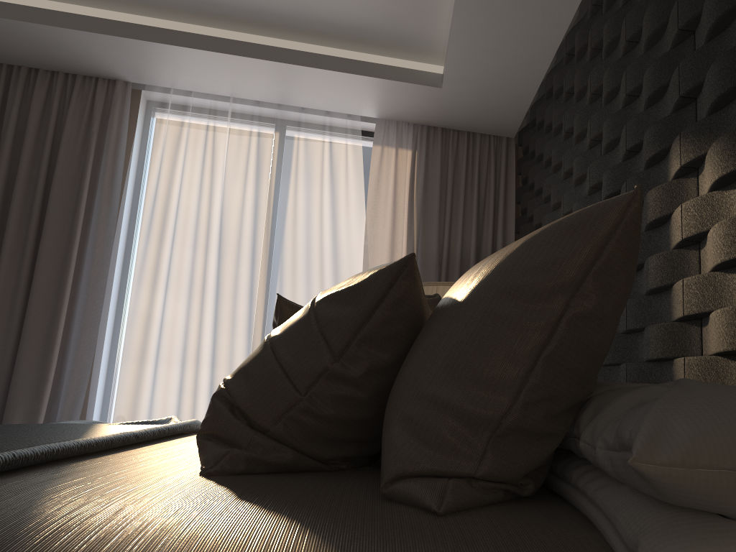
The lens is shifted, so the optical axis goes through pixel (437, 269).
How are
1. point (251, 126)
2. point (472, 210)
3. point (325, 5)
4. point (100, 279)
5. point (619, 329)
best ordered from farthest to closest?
point (472, 210) → point (251, 126) → point (100, 279) → point (325, 5) → point (619, 329)

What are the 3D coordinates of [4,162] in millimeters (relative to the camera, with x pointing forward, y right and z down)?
(3531, -2417, -597)

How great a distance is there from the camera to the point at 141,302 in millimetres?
3623

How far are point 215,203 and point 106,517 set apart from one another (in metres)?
3.37

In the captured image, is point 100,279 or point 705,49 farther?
point 100,279

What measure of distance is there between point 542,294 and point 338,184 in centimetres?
322

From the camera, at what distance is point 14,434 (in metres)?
1.40

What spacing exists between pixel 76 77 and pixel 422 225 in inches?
88.3

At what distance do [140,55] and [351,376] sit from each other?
3.11m

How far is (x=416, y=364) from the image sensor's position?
3.34ft

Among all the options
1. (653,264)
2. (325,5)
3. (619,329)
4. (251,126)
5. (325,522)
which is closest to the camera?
(325,522)

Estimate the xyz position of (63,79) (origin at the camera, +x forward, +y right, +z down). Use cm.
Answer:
(374, -221, -113)

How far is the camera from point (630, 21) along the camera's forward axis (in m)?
2.15

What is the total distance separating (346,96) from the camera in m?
3.86

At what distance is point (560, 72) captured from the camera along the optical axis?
315 cm

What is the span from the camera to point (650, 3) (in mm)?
2053

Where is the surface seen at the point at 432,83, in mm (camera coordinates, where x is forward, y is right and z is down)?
(3671, -29, -1084)

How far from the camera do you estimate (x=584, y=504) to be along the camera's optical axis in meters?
0.85

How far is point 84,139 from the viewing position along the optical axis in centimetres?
370

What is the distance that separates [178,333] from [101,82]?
1.58 metres

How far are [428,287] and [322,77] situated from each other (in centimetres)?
160

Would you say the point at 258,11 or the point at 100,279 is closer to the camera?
the point at 258,11

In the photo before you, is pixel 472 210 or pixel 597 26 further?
pixel 472 210
